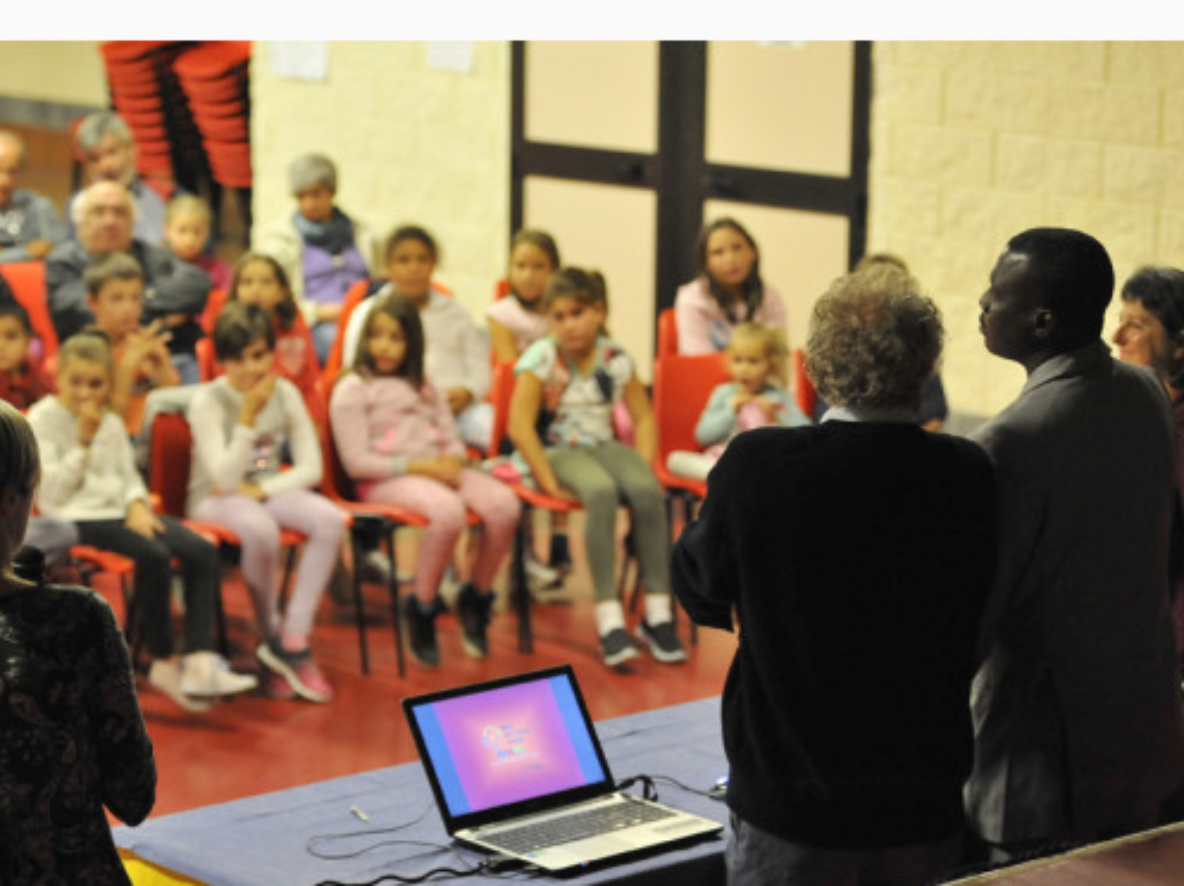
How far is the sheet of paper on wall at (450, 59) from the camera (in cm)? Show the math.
Edges: (425, 57), (475, 57)
True span ≈ 21.8 cm
Span in the image = 475 − 425 = 50 px
Focal length ≈ 2230 px
Depth = focal length × true span / span in the image = 2230 × 21.8 / 50 = 972.3 cm
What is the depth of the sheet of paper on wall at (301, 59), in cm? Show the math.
Edges: (267, 61), (328, 61)
True span ≈ 27.8 cm
Span in the image = 328 − 267 = 61 px
Depth = focal length × true span / span in the image = 2230 × 27.8 / 61 = 1016.3 cm
